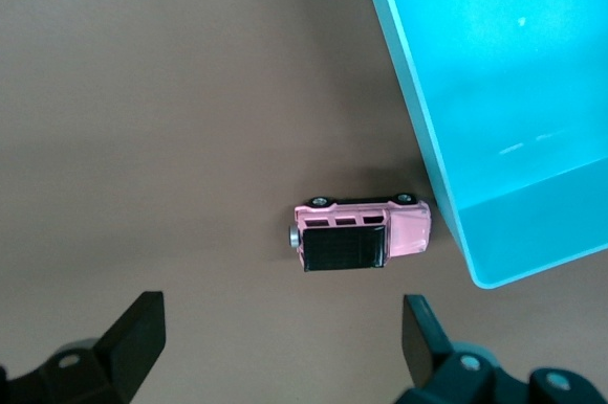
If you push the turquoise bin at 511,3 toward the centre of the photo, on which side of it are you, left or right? Right
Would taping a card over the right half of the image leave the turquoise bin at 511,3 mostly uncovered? No
